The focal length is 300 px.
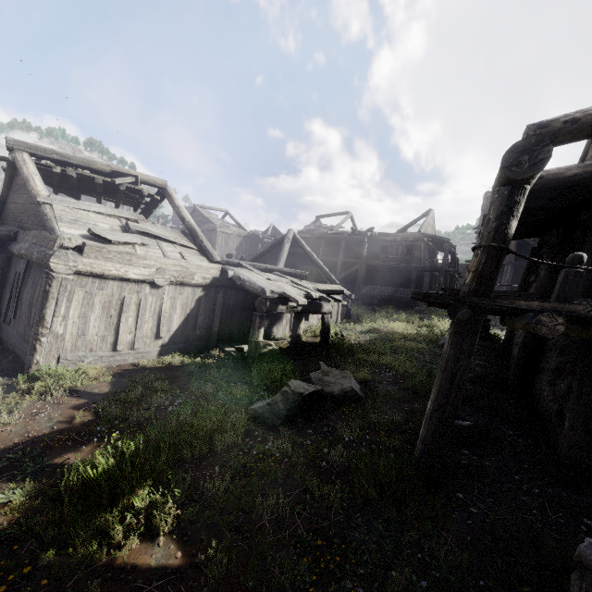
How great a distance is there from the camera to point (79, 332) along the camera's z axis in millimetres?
7730

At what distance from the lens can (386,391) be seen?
8500mm

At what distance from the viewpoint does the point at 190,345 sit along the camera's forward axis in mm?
10406

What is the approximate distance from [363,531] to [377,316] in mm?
16443

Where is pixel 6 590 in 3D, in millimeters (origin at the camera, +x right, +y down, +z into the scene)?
(-2715, 2758, 2771)

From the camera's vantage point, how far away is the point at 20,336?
790cm

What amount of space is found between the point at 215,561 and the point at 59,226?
27.5 feet

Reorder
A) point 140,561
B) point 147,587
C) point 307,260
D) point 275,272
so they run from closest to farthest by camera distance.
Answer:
point 147,587 < point 140,561 < point 275,272 < point 307,260

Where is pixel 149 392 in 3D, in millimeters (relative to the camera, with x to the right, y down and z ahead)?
(-3388, 2234, 6840)

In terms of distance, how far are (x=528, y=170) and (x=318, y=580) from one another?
5622 millimetres

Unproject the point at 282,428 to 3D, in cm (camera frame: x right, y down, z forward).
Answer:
(-27, 267, 596)

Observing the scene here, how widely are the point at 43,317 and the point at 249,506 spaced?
6472 mm

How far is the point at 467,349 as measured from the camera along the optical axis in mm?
4527

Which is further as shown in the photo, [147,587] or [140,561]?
[140,561]

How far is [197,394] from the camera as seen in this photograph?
7.20m

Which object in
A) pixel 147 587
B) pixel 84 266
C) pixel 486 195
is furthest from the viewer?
pixel 486 195

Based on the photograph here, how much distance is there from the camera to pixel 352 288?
2961cm

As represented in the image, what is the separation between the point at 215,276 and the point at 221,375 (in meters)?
3.87

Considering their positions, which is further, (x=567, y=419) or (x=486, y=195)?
(x=486, y=195)

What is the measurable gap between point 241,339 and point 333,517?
8837 millimetres

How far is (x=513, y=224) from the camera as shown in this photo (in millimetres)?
4379

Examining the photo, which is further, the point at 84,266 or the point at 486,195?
the point at 486,195

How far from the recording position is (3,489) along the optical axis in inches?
152
